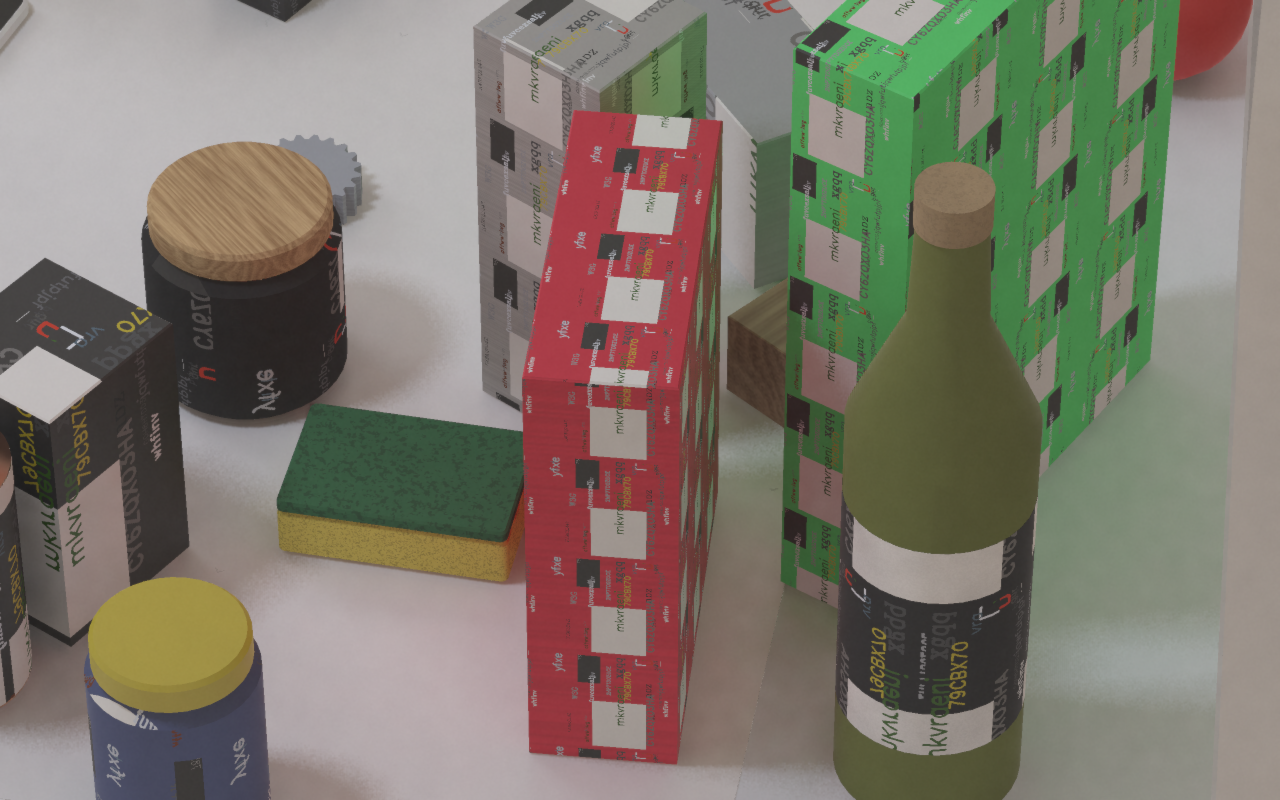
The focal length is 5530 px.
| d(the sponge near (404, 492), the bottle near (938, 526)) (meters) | 0.30 |
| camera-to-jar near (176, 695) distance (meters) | 2.13 |
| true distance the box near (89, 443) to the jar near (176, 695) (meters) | 0.15 |
